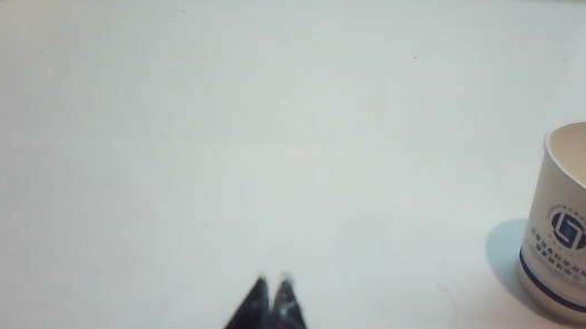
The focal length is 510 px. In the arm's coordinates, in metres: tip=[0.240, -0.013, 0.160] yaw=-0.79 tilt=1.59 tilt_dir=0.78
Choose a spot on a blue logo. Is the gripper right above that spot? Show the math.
Blue logo: at (569, 231)
Where the gripper would land: below the picture
Error right in the picture ≈ 0.130 m
Error up in the picture ≈ 0.118 m
Picture right, in the arm's axes = (cos(yaw), sin(yaw)) = (cos(-0.79), sin(-0.79)) = (0.704, -0.710)
Picture up, in the arm's axes = (-sin(yaw), cos(yaw)) = (0.710, 0.704)
Move = error right × picture right + error up × picture up = 0.130 × (0.704, -0.710) + 0.118 × (0.710, 0.704) = (0.175, -0.009) m
Goal = tip + move = (0.240, -0.013) + (0.175, -0.009) = (0.415, -0.022) m
Distance to move = √(0.175² + (-0.009)²) = 0.175 m
Lined up (within 0.02 m)? 0.175 ≥ 0.02, so no
